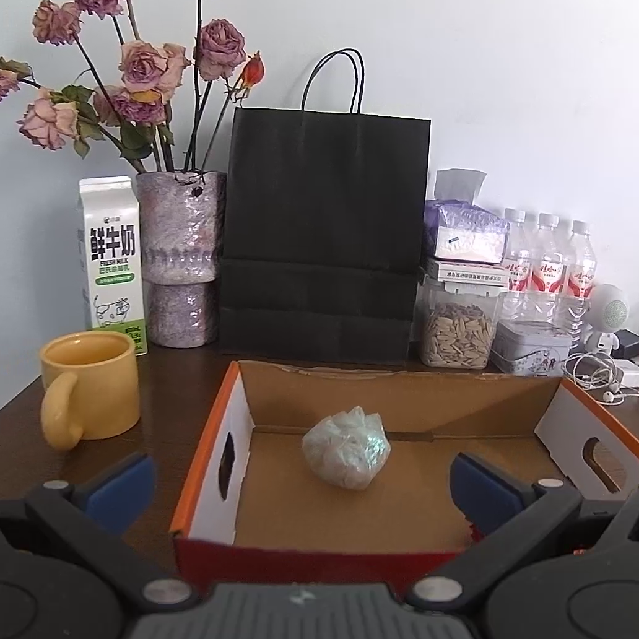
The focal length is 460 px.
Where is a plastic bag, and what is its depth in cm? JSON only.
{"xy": [345, 450], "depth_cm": 34.0}
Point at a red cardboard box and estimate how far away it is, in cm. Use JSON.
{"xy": [256, 517], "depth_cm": 31.7}
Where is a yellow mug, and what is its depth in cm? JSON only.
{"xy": [91, 400], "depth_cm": 37.5}
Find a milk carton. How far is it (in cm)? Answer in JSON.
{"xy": [108, 204], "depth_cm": 51.4}
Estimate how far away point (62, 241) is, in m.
0.689
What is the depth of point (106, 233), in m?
0.516
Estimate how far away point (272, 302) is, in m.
0.601
